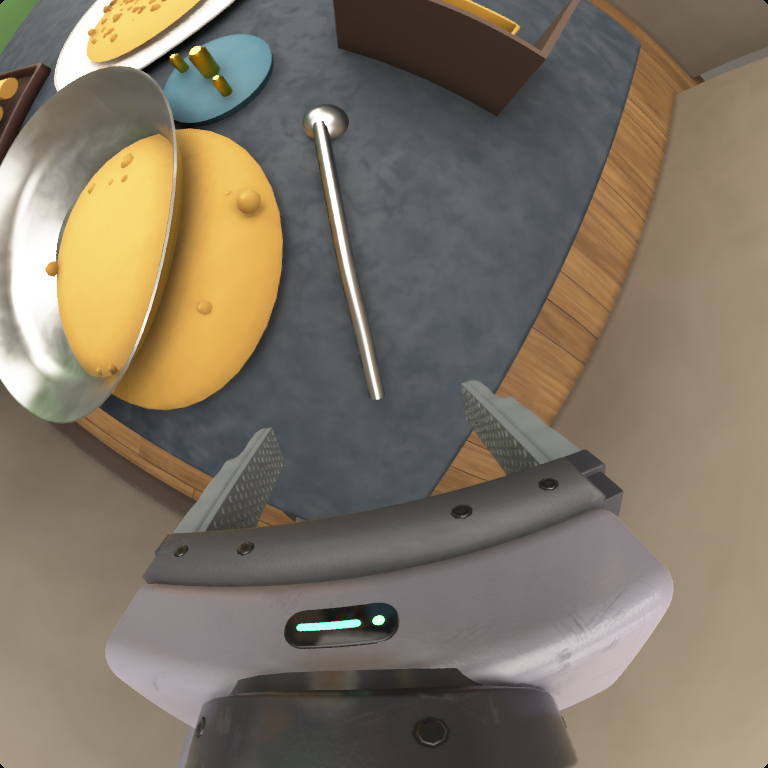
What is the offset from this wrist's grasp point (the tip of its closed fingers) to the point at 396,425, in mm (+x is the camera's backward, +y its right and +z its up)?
(-239, 25, -31)

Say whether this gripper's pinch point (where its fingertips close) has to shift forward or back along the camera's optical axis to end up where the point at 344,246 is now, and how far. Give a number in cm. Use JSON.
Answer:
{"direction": "forward", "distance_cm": 15.0}

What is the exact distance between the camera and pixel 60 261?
0.28 m

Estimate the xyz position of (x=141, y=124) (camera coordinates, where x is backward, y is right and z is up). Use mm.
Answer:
(-248, -325, 348)

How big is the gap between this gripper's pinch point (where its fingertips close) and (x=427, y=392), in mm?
237

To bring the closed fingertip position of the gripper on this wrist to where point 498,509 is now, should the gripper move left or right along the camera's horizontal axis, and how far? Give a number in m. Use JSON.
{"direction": "right", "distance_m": 0.032}

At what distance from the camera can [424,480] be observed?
0.45m

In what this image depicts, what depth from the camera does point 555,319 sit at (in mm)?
1150

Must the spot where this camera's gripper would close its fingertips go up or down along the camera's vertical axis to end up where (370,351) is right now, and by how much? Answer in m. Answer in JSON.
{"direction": "up", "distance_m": 0.060}

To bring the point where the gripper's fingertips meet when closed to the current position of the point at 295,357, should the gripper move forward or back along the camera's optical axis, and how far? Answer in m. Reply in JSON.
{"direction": "forward", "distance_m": 0.207}

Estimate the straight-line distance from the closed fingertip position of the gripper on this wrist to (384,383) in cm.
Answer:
22.4

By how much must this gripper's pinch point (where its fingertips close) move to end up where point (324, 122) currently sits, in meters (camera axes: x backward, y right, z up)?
(-0.111, -0.062, 0.334)

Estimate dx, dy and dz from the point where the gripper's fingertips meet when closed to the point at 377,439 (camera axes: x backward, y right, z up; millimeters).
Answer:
(-243, 0, -50)

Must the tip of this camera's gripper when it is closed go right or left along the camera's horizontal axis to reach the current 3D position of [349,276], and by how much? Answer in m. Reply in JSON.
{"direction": "left", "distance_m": 0.029}

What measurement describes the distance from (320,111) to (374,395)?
0.36m

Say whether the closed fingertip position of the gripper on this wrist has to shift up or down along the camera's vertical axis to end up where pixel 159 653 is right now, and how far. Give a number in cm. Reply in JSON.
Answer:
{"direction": "down", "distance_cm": 2.5}

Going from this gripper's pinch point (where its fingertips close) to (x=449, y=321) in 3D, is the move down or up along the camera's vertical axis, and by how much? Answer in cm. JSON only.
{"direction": "up", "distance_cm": 10.0}

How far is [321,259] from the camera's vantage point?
360 millimetres
